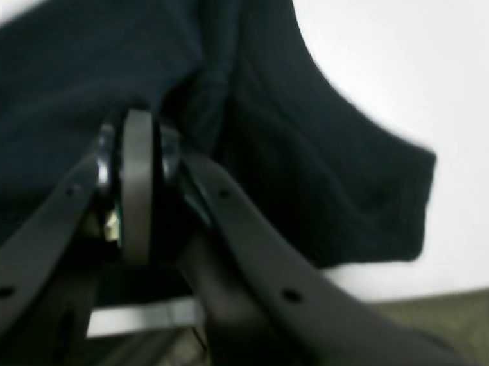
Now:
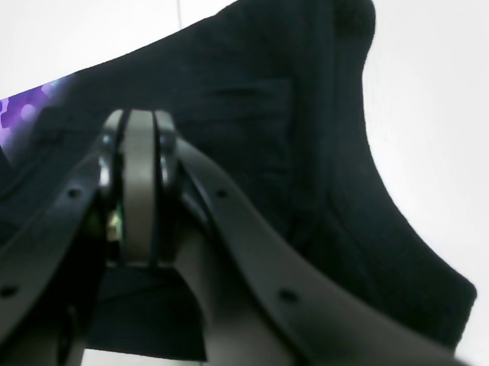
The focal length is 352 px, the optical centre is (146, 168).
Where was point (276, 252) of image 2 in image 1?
on the gripper
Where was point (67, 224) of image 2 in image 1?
on the gripper
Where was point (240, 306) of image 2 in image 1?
on the gripper
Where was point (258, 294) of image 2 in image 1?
on the gripper
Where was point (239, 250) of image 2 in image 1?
on the gripper
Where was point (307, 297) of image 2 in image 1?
on the gripper
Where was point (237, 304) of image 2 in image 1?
on the gripper
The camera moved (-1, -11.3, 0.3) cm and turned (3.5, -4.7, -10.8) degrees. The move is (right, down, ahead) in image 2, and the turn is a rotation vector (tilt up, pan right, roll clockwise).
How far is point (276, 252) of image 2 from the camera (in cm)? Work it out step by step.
Same point in image 1: it moves with the camera, so can't triangulate
Estimated depth ≈ 6.7 cm
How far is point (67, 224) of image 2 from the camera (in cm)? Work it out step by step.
Same point in image 1: it moves with the camera, so can't triangulate
Estimated depth ≈ 7.5 cm
